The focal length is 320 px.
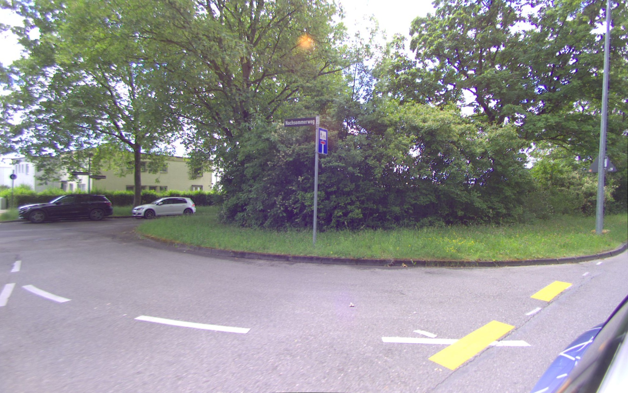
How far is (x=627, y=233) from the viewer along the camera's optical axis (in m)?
10.8

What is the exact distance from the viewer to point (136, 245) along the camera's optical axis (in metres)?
10.1

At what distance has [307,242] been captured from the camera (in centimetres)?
825

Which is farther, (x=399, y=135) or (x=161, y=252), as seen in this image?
(x=399, y=135)

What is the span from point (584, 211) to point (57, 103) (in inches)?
1278

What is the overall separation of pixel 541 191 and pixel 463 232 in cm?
1232

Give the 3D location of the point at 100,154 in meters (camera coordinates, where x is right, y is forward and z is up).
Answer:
(-17.84, 27.66, 3.12)

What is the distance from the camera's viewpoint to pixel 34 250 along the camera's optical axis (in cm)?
909

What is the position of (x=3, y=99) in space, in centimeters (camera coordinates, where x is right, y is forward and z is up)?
(-2290, 2427, 673)

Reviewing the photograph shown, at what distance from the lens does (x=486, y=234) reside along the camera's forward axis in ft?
30.5

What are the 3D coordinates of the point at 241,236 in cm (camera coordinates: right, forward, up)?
(-207, 986, -129)

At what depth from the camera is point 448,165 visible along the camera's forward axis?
36.2ft

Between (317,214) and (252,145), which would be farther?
(252,145)

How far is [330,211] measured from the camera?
33.2 feet

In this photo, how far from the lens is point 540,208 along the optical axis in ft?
54.2

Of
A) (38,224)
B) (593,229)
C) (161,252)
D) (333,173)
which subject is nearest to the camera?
(161,252)

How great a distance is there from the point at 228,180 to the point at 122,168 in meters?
25.1

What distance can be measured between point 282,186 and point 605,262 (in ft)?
28.0

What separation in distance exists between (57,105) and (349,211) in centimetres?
1764

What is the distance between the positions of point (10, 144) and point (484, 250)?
26236mm

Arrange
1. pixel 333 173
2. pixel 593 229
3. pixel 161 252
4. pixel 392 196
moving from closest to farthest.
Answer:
pixel 161 252 < pixel 333 173 < pixel 392 196 < pixel 593 229

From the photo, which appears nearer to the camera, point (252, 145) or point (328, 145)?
point (328, 145)

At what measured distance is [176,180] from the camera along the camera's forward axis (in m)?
39.2
